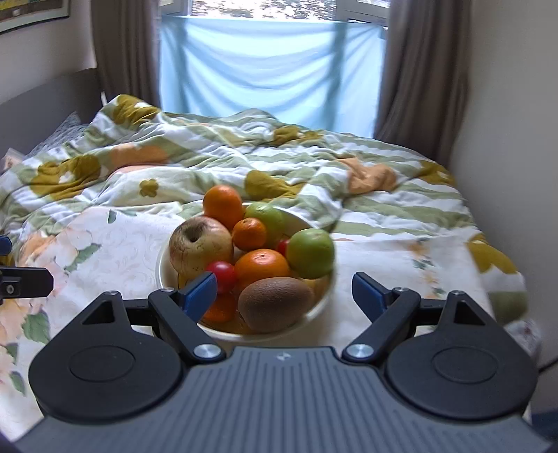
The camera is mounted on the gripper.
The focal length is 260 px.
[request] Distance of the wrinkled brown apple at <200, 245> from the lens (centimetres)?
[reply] Around 24.0 cm.
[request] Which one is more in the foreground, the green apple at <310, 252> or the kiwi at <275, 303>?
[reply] The kiwi is nearer the lens.
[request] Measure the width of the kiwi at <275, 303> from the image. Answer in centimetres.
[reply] 6.2 cm
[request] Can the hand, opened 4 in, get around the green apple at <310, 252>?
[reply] yep
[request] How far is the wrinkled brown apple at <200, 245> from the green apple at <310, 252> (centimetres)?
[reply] Roughly 10.6 cm.
